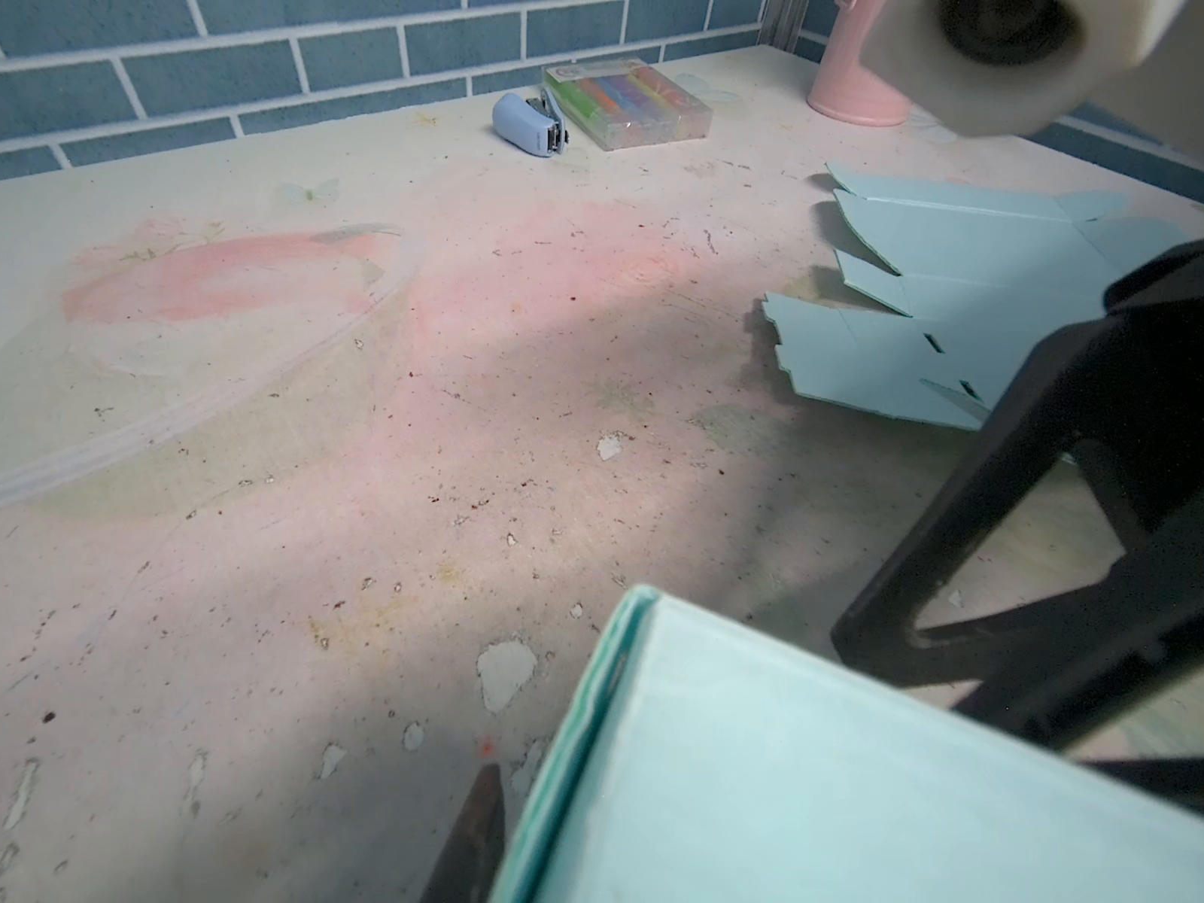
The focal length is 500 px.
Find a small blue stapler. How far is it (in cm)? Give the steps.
Position in the image: (525, 120)
Edges: (497, 132), (563, 116)
Apparent size = sqrt((563 - 497)**2 + (132 - 116)**2) = 68 px
Physical size ~ 5.4 cm
Distance = focal length * physical size / apparent size = 500 * 5.4 / 68 = 39.7 cm
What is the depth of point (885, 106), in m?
0.455
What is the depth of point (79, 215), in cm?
32.6
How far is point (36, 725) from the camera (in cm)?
15.1
